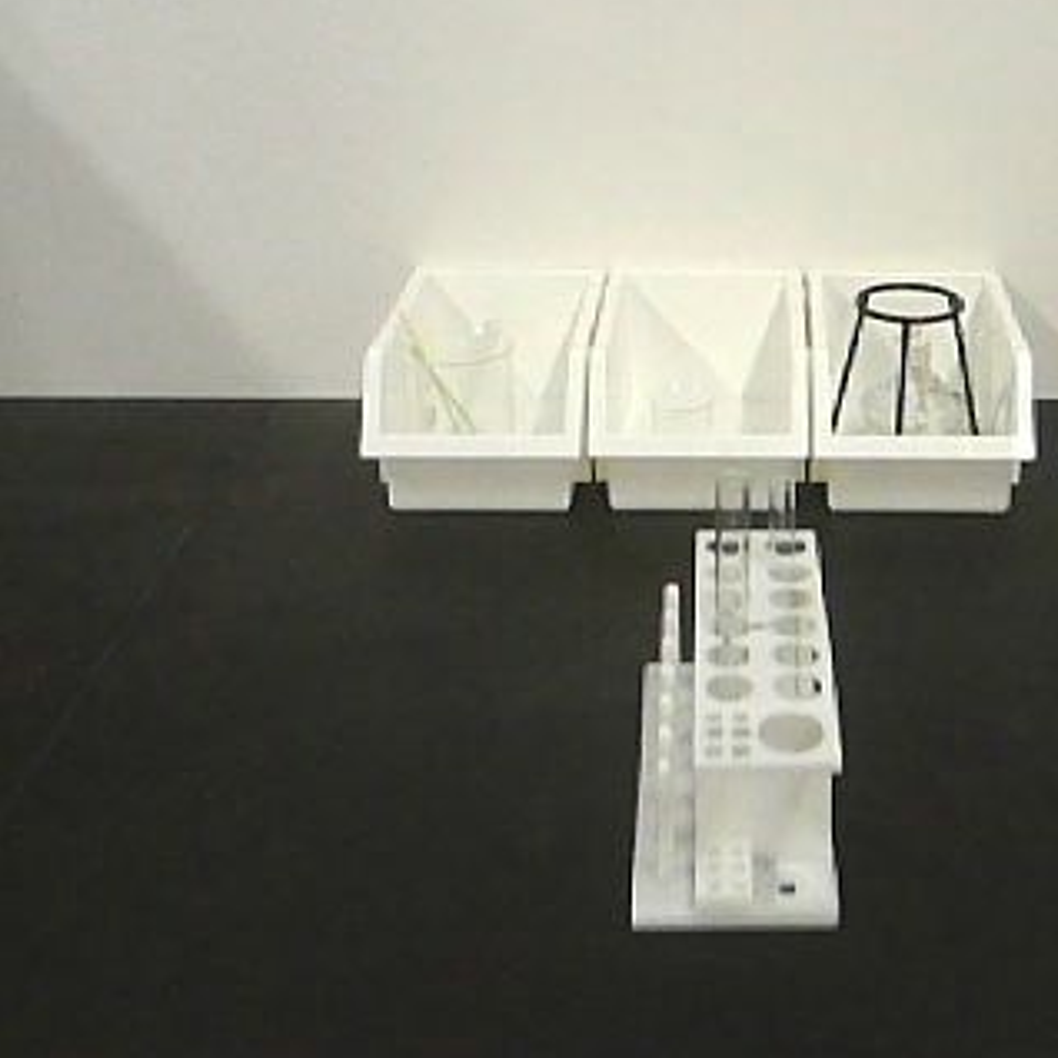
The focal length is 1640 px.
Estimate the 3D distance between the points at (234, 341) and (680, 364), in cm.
36.1
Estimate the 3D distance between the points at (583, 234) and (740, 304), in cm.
13.5
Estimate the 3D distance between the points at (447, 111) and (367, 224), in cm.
11.2
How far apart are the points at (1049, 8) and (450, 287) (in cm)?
50.5
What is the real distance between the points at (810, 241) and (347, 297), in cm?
37.1
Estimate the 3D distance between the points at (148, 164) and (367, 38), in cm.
20.5
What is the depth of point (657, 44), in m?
1.222
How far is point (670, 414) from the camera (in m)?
1.315
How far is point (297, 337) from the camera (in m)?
1.322
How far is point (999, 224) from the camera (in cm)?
127.7
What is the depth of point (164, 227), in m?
1.295
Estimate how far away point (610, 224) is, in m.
1.281
